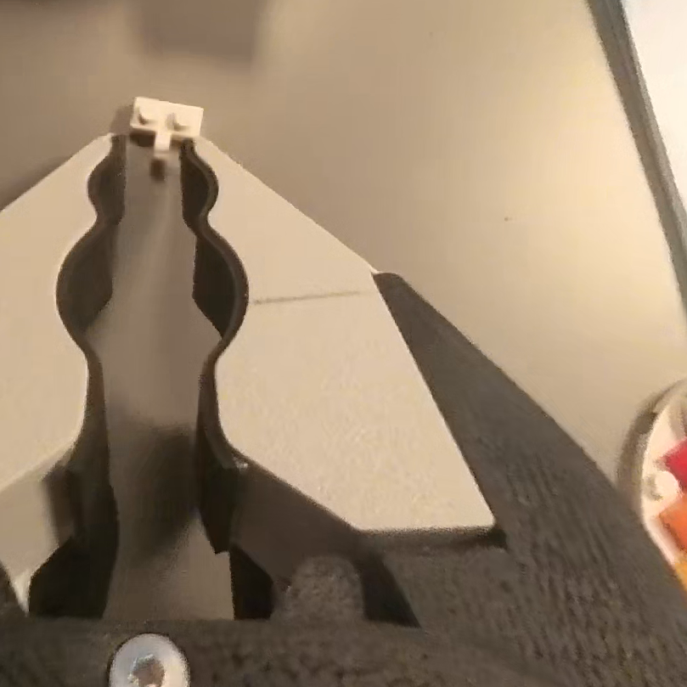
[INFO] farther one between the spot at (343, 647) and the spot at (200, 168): spot at (200, 168)
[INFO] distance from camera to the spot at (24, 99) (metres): 0.139
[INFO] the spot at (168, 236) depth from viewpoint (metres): 0.147
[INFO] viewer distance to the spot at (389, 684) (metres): 0.058
